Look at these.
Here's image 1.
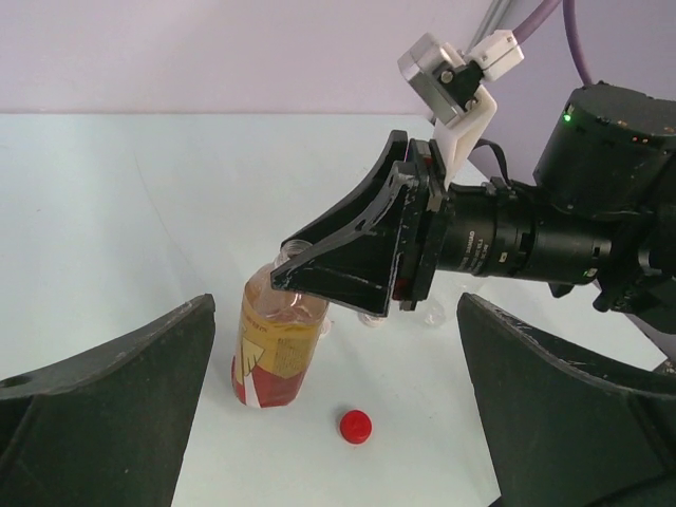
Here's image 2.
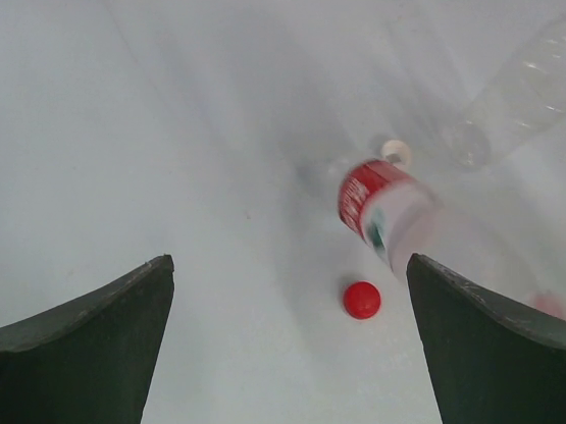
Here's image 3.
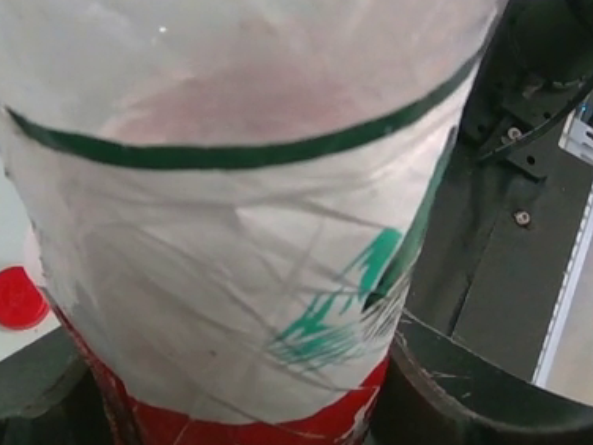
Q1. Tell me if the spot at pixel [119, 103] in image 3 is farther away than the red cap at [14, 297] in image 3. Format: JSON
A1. {"estimate": false}

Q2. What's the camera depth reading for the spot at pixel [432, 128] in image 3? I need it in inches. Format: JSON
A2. {"estimate_in": 2.5}

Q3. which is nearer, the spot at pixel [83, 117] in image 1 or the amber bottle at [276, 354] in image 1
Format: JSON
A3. {"estimate": "amber bottle at [276, 354] in image 1"}

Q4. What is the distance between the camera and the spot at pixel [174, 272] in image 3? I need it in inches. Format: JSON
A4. {"estimate_in": 2.5}

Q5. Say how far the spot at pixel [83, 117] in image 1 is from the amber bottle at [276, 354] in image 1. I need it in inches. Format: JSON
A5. {"estimate_in": 20.2}

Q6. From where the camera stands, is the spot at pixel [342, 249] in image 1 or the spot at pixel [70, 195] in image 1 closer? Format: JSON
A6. {"estimate": "spot at pixel [342, 249] in image 1"}

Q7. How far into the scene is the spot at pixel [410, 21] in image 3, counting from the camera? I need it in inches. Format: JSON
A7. {"estimate_in": 2.3}

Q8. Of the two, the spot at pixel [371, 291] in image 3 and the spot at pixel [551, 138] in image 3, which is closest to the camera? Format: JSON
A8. {"estimate": "spot at pixel [371, 291] in image 3"}

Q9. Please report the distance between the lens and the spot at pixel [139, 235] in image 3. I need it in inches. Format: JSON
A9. {"estimate_in": 2.5}

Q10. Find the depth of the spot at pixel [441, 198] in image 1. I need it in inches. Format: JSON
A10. {"estimate_in": 8.5}

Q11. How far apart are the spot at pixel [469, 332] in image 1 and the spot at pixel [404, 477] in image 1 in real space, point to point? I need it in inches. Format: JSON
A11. {"estimate_in": 12.7}

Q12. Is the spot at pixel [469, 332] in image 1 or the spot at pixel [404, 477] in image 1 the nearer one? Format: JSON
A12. {"estimate": "spot at pixel [469, 332] in image 1"}

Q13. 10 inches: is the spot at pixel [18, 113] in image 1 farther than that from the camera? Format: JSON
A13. {"estimate": true}

